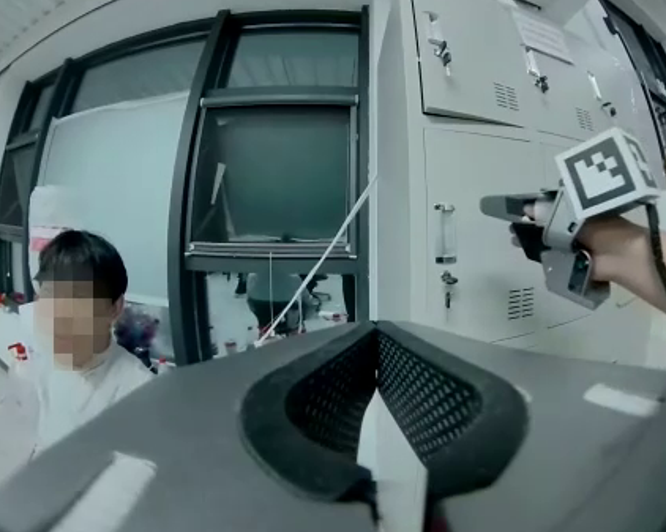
Input: Which object has the greater depth, the spot at pixel 496,258 or the spot at pixel 212,325? Format: JSON
Output: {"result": "spot at pixel 212,325"}
Input: Tell me by how much the spot at pixel 377,288 is farther from the camera than the spot at pixel 428,307. (Unit: centimetres) Format: JSON
Output: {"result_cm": 38.0}
Input: Compare the depth of the spot at pixel 246,262 and the spot at pixel 576,340; which is closer to the camera? Format: JSON
Output: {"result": "spot at pixel 576,340"}
Input: How far into the scene is the spot at pixel 278,51, counting from the camera (centimetres)? Format: JSON
Output: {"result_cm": 112.2}
Input: Measure how far the spot at pixel 496,258 and the spot at pixel 278,51 are from each other. (Unit: centimetres) Format: JSON
Output: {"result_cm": 165.6}
